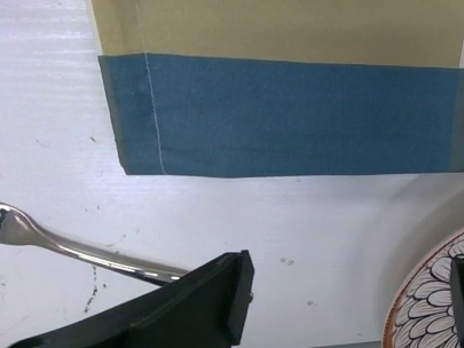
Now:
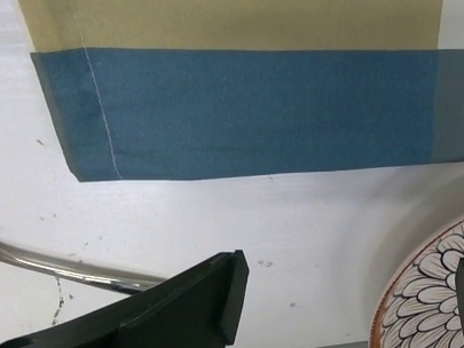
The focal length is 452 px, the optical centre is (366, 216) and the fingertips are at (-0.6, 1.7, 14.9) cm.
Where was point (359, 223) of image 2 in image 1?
[377, 226]
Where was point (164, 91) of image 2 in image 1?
[211, 94]
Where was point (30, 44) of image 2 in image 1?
[99, 48]
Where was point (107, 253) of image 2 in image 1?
[142, 245]
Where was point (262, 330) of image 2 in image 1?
[279, 326]
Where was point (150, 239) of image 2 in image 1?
[184, 234]
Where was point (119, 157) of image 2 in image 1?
[165, 153]
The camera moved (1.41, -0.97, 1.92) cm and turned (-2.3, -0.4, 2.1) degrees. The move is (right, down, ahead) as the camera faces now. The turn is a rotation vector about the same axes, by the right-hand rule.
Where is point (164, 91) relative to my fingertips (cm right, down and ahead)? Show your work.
Match in image 1: (211, 94)
Lens distortion: small
Without the rotation = (211, 94) rotated by (2.3, 0.4, -2.1) degrees = (208, 80)
Disparity in x = 208 - 164 = 44 px
Pixels from centre = 208 - 366 = -158 px
Depth = (focal length * move right - pixels from centre * move ahead) / disparity = (452 * 1.41 - (-158) * 1.92) / 44 = (637.32 - (-303.36)) / 44 = 940.68 / 44 = 21.4 cm
Right of the camera ~ -9.7 cm
Down from the camera ~ -6.0 cm
From the fingertips = (right, down, depth) - fingertips = (-9.7, -6.0, 21.4) - (-0.6, 1.7, 14.9) = (-9.1, -7.7, 6.5) cm
Between the fingers? no
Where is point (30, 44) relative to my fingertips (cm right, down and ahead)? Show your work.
Match in image 1: (99, 48)
Lens distortion: small
Without the rotation = (99, 48) rotated by (2.3, 0.4, -2.1) degrees = (93, 38)
Disparity in x = 93 - 30 = 63 px
Pixels from centre = 93 - 366 = -273 px
Depth = (focal length * move right - pixels from centre * move ahead) / disparity = (452 * 1.41 - (-273) * 1.92) / 63 = (637.32 - (-524.16)) / 63 = 1161.48 / 63 = 18.4 cm
Right of the camera ~ -13.9 cm
Down from the camera ~ -7.1 cm
From the fingertips = (right, down, depth) - fingertips = (-13.9, -7.1, 18.4) - (-0.6, 1.7, 14.9) = (-13.3, -8.8, 3.5) cm
Between the fingers? no
